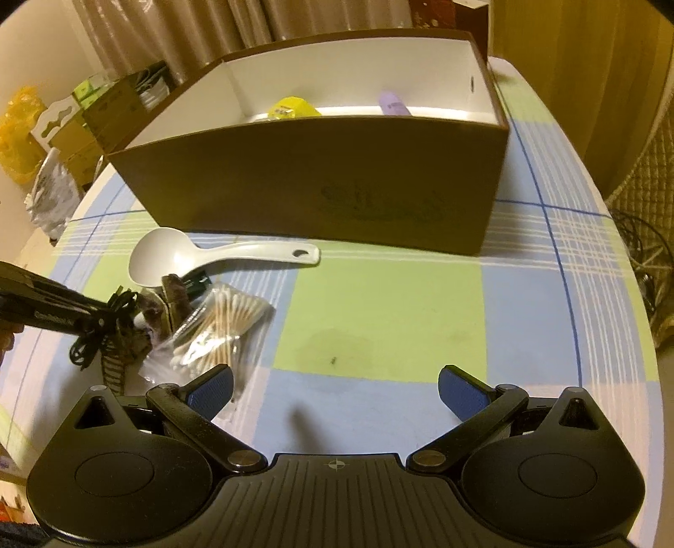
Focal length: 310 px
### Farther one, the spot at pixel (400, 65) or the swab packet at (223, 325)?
the spot at pixel (400, 65)

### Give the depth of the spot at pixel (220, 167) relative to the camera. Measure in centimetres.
21.5 centimetres

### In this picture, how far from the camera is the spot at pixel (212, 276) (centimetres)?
27.1 centimetres

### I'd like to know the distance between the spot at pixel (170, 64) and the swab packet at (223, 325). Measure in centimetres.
171.1 centimetres

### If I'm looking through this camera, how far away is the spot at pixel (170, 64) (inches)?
45.1 inches

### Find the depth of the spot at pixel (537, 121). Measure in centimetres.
31.8 centimetres

